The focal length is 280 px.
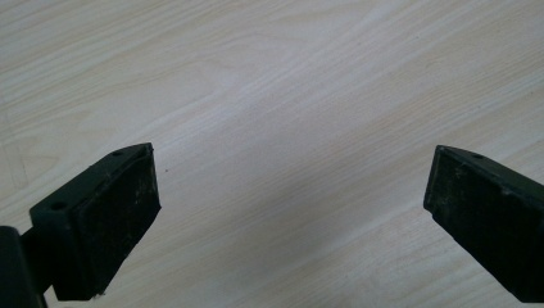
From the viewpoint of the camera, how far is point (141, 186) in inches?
3.25

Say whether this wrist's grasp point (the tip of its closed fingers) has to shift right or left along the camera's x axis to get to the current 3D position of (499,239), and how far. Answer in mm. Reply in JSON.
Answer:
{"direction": "right", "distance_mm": 47}

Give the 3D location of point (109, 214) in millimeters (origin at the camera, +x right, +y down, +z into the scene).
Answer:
(-40, 15, 68)

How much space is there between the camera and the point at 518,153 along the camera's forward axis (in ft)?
0.553

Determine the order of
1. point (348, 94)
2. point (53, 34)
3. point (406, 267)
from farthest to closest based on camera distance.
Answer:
point (53, 34) → point (348, 94) → point (406, 267)

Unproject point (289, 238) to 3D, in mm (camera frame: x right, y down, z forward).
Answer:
(10, 50, 165)

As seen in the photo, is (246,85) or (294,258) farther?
(246,85)

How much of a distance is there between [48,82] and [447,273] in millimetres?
288

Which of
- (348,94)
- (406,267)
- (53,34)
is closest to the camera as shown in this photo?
(406,267)

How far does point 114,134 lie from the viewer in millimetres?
186

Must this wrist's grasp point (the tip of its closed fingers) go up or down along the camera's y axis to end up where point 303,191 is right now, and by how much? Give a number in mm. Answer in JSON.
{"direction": "down", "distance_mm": 21}

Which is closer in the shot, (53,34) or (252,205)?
(252,205)

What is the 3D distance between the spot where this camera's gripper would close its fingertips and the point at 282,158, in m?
0.065

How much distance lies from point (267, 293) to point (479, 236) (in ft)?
0.385

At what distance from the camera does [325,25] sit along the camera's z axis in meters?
0.195

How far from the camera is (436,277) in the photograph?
6.13 inches

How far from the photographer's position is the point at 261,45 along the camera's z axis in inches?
7.66

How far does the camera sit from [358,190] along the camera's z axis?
6.65 inches

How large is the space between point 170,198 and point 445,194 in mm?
148

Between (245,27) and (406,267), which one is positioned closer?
(406,267)

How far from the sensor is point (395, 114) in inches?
7.02

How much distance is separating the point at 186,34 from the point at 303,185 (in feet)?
0.447

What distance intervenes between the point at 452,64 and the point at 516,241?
156 millimetres

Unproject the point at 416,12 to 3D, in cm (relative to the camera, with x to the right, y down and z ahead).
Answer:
(10.1, -10.0, 19.4)

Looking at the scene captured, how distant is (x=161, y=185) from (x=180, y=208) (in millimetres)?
20

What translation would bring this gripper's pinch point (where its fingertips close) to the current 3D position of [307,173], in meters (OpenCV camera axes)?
(0.012, 0.010, 0.061)

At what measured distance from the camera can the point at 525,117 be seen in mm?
173
